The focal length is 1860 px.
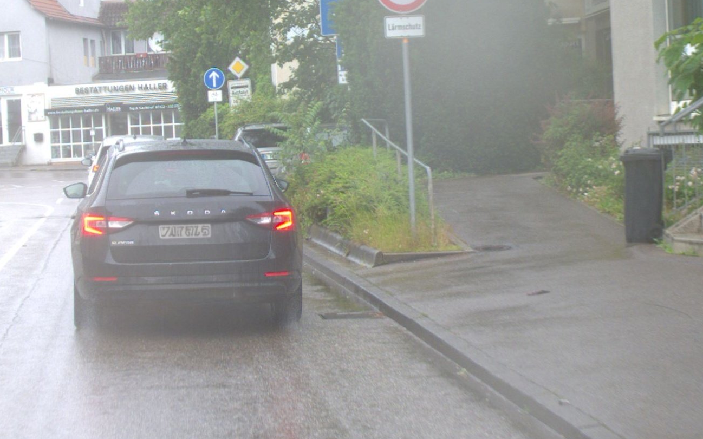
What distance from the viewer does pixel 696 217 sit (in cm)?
1927

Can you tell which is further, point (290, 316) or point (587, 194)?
point (587, 194)

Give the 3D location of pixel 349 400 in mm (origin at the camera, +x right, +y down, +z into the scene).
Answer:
(-13, 1061, 10979)

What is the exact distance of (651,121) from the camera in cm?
2488

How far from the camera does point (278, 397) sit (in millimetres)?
11176

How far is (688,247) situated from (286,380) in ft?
18.8

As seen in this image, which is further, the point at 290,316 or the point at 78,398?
the point at 290,316

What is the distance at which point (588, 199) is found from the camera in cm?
2254

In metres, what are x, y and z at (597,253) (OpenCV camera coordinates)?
(2.44, 0.33, 18.51)

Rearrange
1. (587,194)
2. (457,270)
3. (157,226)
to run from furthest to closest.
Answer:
(587,194) > (457,270) > (157,226)

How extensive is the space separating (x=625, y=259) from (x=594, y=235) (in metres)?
1.98

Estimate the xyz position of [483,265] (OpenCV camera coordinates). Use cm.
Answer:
(134, 46, 1881)

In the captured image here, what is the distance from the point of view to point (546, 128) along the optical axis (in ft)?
89.2

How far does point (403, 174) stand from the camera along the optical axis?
73.7 feet

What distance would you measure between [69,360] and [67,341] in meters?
0.74

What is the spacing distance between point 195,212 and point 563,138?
11.2m

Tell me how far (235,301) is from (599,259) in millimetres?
5684

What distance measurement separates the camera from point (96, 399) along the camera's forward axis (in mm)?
11007

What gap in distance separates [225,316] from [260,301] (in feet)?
0.95

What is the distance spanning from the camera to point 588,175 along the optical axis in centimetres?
2285

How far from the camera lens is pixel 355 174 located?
23.0 metres

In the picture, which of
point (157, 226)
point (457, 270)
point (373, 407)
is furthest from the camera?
point (457, 270)

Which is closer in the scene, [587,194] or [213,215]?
[213,215]
